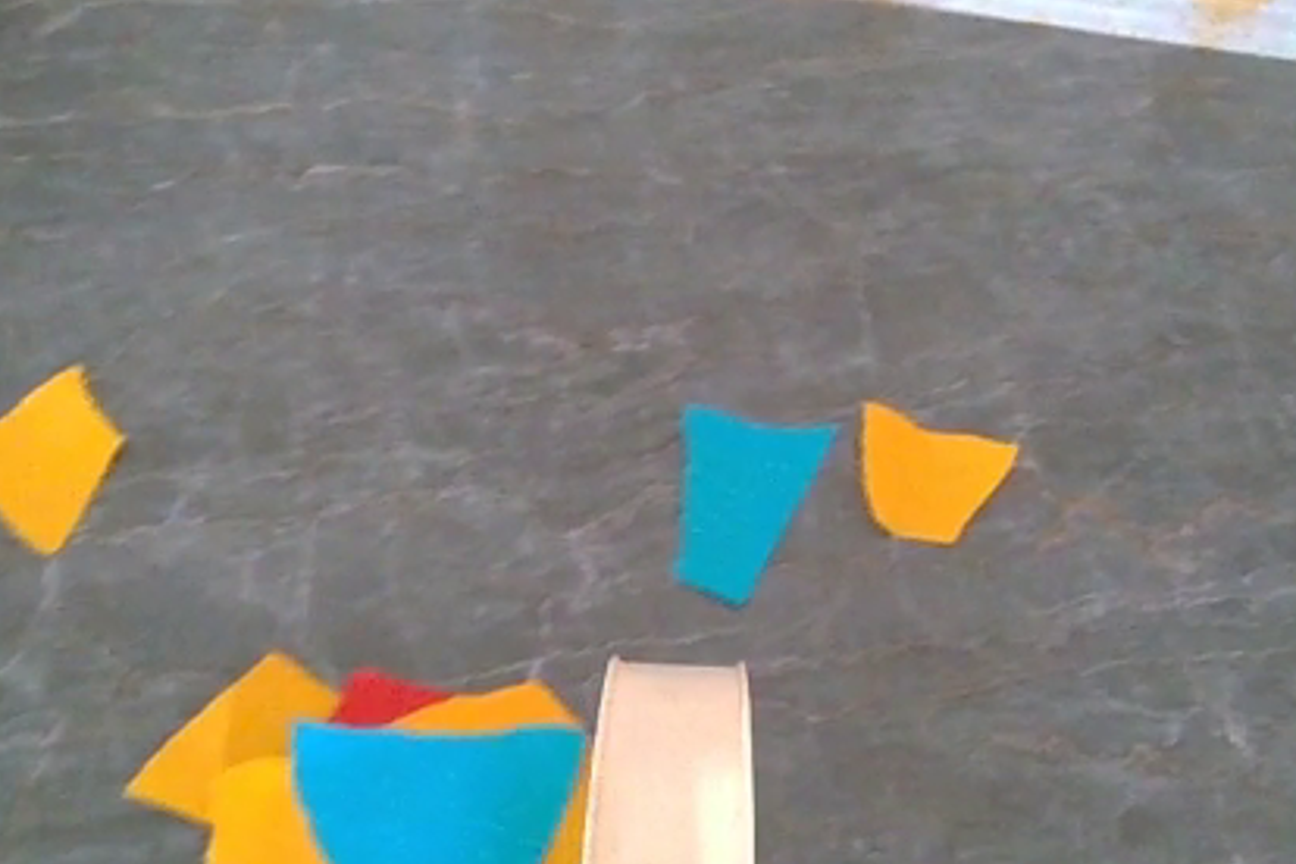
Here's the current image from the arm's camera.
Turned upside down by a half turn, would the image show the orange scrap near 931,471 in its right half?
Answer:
no
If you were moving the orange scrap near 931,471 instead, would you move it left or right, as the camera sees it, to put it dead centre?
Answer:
left
